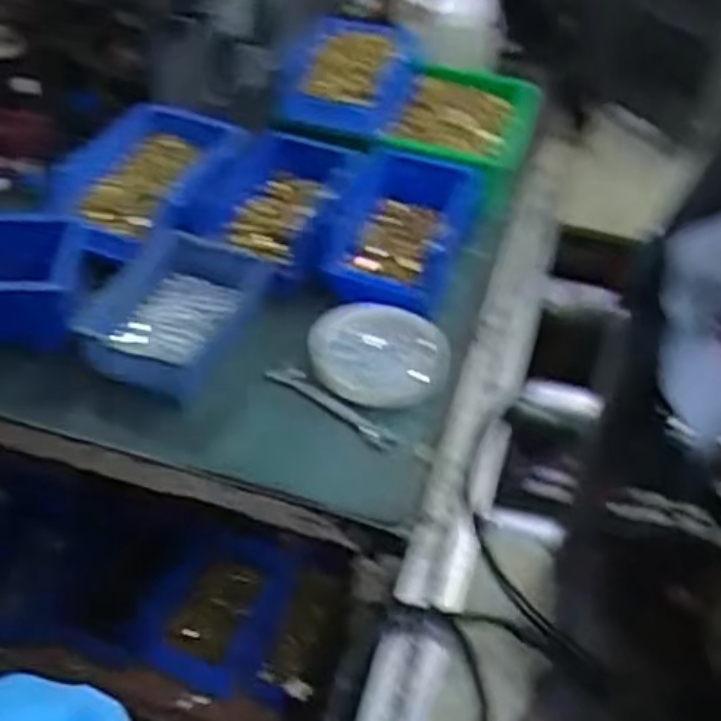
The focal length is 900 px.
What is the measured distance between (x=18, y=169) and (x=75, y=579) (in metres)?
0.45

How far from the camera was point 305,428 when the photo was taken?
2.349 feet

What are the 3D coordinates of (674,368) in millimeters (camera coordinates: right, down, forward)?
(154, 4, 435)

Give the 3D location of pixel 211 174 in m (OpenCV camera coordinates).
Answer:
(-0.144, -0.179, 0.867)

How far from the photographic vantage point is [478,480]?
0.70 meters

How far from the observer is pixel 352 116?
3.058ft

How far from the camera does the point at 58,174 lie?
2.963 feet

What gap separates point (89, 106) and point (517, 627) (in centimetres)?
68.9

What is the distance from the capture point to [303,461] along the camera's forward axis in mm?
682

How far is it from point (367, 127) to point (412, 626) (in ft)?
1.78

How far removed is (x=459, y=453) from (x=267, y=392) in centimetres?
16.7

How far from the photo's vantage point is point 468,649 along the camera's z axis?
593 millimetres

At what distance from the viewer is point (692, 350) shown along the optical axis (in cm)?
43.3

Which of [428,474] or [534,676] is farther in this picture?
[428,474]

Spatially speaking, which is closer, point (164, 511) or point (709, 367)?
point (709, 367)

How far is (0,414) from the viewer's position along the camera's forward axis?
0.69m

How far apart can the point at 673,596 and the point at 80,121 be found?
2.463 ft

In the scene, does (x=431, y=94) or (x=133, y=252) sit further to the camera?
(x=431, y=94)

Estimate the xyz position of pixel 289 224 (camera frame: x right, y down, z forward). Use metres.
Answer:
(-0.068, -0.130, 0.858)

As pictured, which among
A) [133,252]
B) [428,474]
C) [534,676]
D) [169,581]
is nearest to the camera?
[534,676]

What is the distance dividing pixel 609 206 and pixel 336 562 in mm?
526

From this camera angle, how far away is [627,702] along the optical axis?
52.6cm

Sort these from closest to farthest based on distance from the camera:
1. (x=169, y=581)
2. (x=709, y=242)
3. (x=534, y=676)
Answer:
(x=709, y=242)
(x=534, y=676)
(x=169, y=581)
